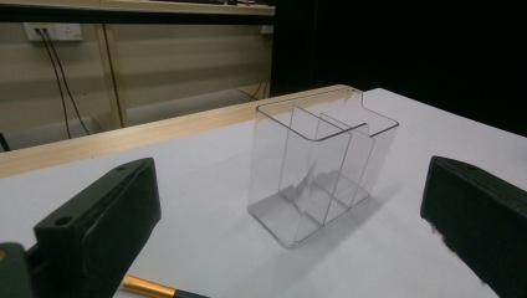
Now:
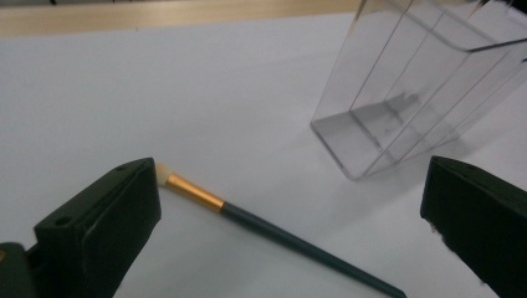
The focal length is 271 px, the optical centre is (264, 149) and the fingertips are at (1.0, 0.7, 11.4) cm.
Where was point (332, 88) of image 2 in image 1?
[255, 178]
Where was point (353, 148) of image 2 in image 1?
[285, 221]
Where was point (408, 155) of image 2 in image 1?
[330, 218]
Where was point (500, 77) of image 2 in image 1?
[362, 148]
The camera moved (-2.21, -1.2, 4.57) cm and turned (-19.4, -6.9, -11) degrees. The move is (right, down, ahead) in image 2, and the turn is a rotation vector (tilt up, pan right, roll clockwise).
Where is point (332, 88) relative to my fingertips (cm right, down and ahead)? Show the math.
Match in image 1: (255, 178)
Lens distortion: small
Corrected for the turn = (255, 178) rotated by (19.4, 6.9, 11) degrees = (291, 86)
Disparity in x = 291 - 332 = -41 px
Pixels from centre = 291 - 264 = 27 px
Depth = (focal length * move right - pixels from centre * move ahead) / disparity = (271 * (-2.21) - 27 * 4.57) / (-41) = (-598.91 - 123.39) / (-41) = -722.3 / (-41) = 17.6 cm
Right of the camera = (x - centre x) * depth / focal length = (332 - 264) * 17.6 / 271 = 4.4 cm
Down from the camera = (y - centre y) * depth / focal length = (88 - 149) * 17.6 / 271 = -4.0 cm
From the fingertips = (right, down, depth) - fingertips = (4.4, -4.0, 17.6) - (1.0, 0.7, 11.4) = (3.4, -4.7, 6.2) cm
Is that point where the fingertips would close? no
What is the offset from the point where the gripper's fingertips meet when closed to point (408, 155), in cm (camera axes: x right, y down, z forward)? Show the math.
Match in image 1: (330, 218)
Lens distortion: small
Corrected for the turn = (330, 218) rotated by (19.4, 6.9, 11) degrees = (357, 140)
Disparity in x = 357 - 408 = -51 px
Pixels from centre = 357 - 264 = 93 px
Depth = (focal length * move right - pixels from centre * move ahead) / disparity = (271 * (-2.21) - 93 * 4.57) / (-51) = (-598.91 - 425.01) / (-51) = -1023.92 / (-51) = 20.1 cm
Right of the camera = (x - centre x) * depth / focal length = (408 - 264) * 20.1 / 271 = 10.7 cm
Down from the camera = (y - centre y) * depth / focal length = (155 - 149) * 20.1 / 271 = 0.4 cm
From the fingertips = (right, down, depth) - fingertips = (10.7, 0.4, 20.1) - (1.0, 0.7, 11.4) = (9.7, -0.3, 8.7) cm
Is that point where the fingertips would close? no
